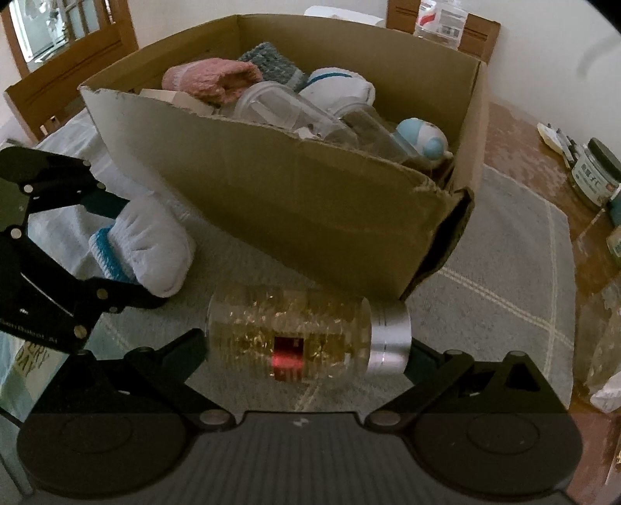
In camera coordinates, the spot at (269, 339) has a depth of 4.5 inches.
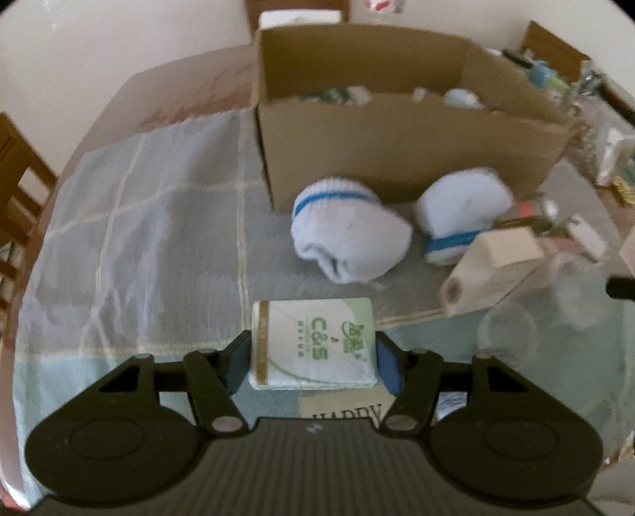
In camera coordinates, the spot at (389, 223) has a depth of 8.5 inches.
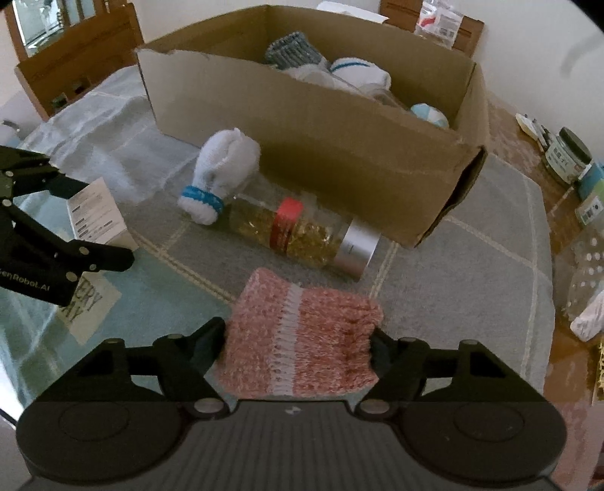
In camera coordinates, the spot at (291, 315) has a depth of 4.9 inches.
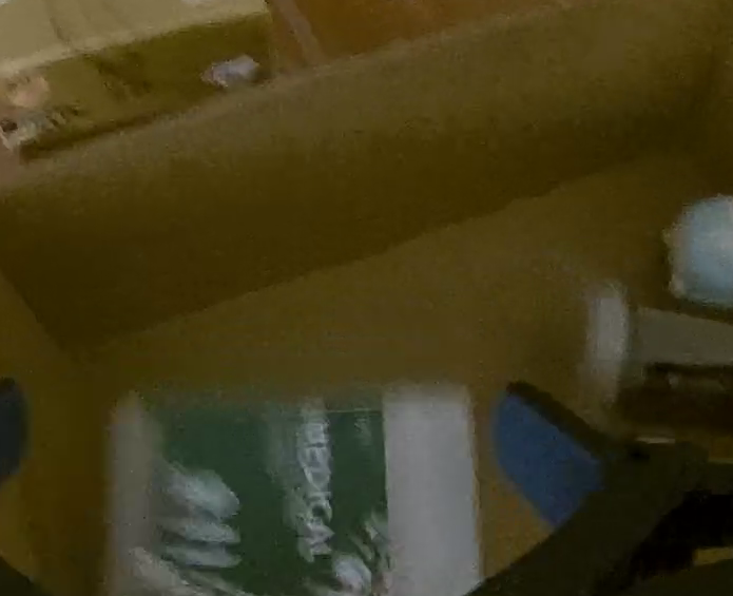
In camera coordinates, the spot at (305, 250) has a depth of 11.4 inches.
